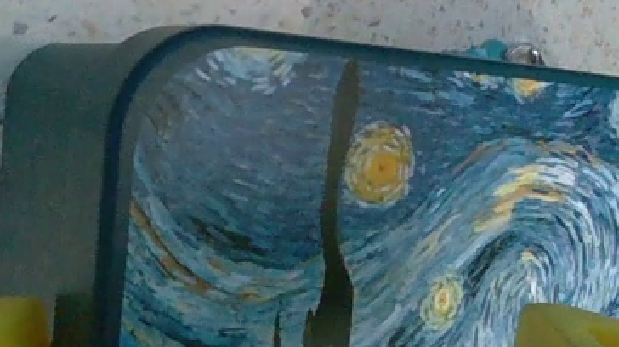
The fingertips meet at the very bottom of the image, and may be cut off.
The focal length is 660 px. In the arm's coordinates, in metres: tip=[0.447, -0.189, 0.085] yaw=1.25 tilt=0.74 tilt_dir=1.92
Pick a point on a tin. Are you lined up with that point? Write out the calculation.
Tin: pixel (408, 245)
Where the gripper would land if lowered straight down: (281, 336)
Gap right in the picture ~ 0.019 m
Gap up in the picture ~ 0.012 m
Picture right, in the arm's axes = (cos(yaw), sin(yaw)) = (cos(1.25), sin(1.25)) = (0.315, 0.949)
Picture up, in the arm's axes = (-sin(yaw), cos(yaw)) = (-0.949, 0.315)
Move = gap right * picture right + gap up * picture up = 0.019 * (0.315, 0.949) + 0.012 * (-0.949, 0.315) = (-0.005, 0.022) m
New position = tip + move = (0.447, -0.189) + (-0.005, 0.022) = (0.442, -0.167) m
Length of the move = sqrt((-0.005)**2 + 0.022**2) = 0.023 m
Lined up (within 0.02 m)? 0.023 >= 0.02, so no
